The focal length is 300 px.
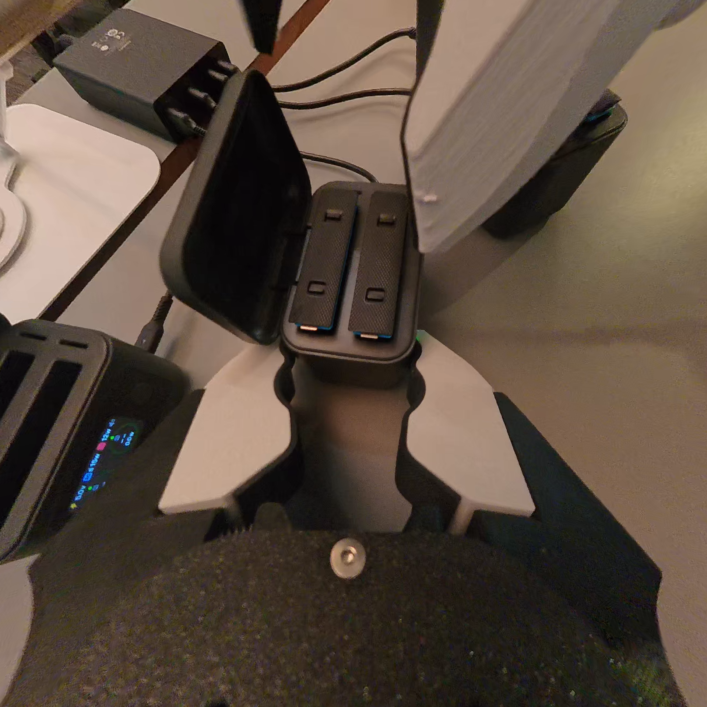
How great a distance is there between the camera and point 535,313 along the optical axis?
0.150 metres

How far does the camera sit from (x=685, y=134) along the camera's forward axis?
17.6cm

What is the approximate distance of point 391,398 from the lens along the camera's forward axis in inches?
5.59

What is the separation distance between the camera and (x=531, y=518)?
0.060 metres

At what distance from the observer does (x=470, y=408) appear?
8.5cm

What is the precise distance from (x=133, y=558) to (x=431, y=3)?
0.602 feet

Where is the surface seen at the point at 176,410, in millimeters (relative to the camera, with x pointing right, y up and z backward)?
(-49, -16, -82)

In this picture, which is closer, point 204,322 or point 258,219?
point 258,219

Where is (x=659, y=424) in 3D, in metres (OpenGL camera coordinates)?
(0.134, -0.031, -0.130)

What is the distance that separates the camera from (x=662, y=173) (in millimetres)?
169

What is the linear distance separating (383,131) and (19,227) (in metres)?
0.235

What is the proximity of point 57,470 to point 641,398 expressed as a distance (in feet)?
0.747

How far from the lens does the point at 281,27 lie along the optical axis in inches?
9.45

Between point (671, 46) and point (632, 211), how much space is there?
14.5 cm

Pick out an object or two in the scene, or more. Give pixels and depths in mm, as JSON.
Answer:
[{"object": "charger", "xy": [352, 275], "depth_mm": 108}]

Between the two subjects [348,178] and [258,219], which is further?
[348,178]

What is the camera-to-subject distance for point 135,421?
0.399ft

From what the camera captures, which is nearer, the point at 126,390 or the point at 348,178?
the point at 126,390
